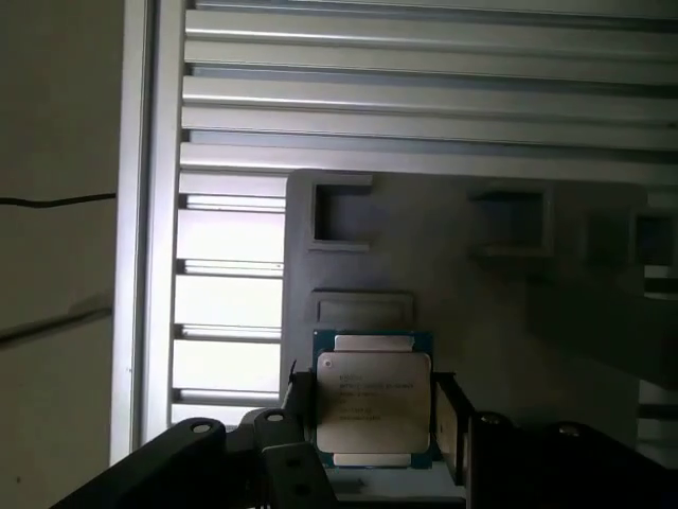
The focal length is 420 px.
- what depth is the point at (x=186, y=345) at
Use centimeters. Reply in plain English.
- The distance from the camera to the point at (x=186, y=345) is 25.4 centimeters.
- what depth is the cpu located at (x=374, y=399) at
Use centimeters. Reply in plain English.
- The distance from the camera to the cpu located at (x=374, y=399) is 15.3 centimeters.
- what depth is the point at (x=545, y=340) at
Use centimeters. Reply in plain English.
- The distance from the camera to the point at (x=545, y=340) is 25.0 centimeters.
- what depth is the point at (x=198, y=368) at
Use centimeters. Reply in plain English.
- The distance from the camera to the point at (x=198, y=368) is 25.5 centimeters.
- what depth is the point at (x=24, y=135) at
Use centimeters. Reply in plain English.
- The distance from the camera to the point at (x=24, y=135) is 106.6 centimeters.
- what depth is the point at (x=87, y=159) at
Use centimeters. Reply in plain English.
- The distance from the camera to the point at (x=87, y=159) is 107.3 centimeters.
